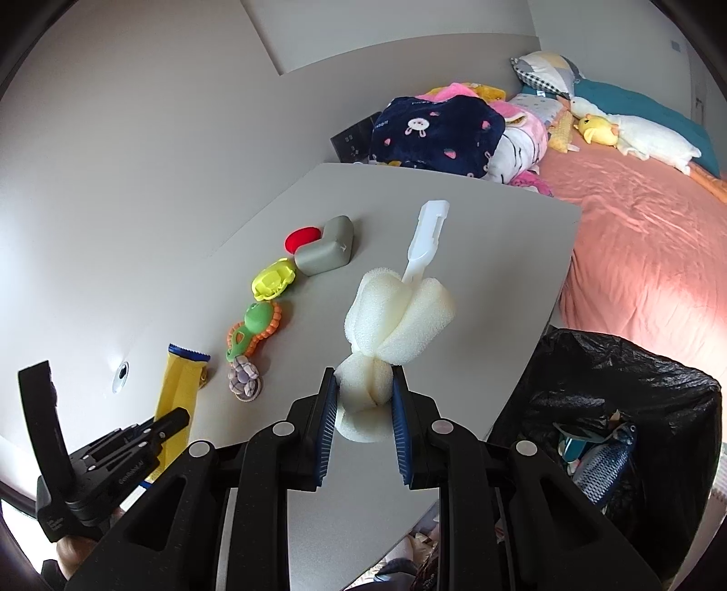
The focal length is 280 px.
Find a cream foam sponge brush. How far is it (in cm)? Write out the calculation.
Pixel: (395, 317)
Edge pixels: (355, 297), (432, 338)
Size in the image = sqrt((432 - 355)**2 + (338 - 297)**2) = 87 px
Physical size ~ 3.8 cm
Depth = focal length * physical size / size in the image = 280 * 3.8 / 87 = 12.2 cm
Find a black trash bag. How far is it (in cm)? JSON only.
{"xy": [579, 378], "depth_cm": 27.4}
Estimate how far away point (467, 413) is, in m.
0.17
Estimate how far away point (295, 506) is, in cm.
16.4
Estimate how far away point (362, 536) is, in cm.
13.9
